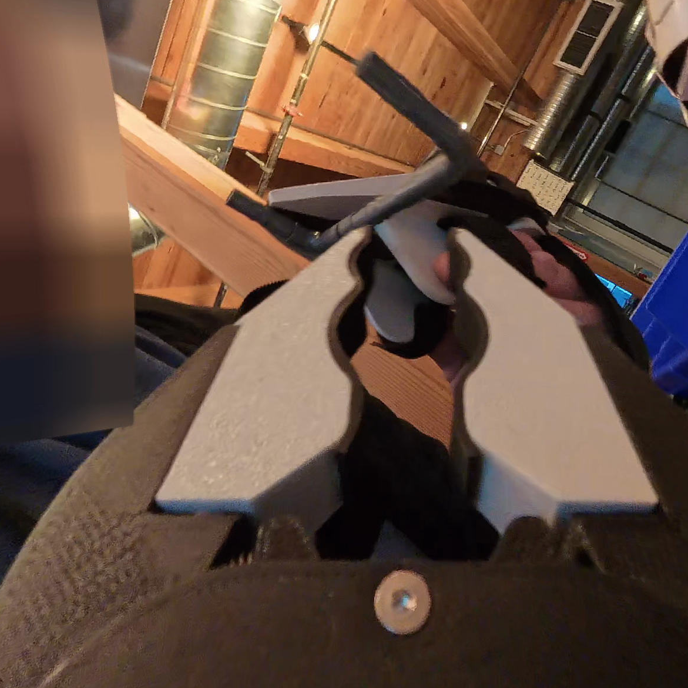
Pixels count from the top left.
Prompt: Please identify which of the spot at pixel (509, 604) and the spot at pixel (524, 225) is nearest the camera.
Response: The spot at pixel (509, 604)

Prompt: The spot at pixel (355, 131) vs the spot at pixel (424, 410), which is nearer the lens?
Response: The spot at pixel (424, 410)

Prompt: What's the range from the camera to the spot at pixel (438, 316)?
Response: About 21.3 centimeters

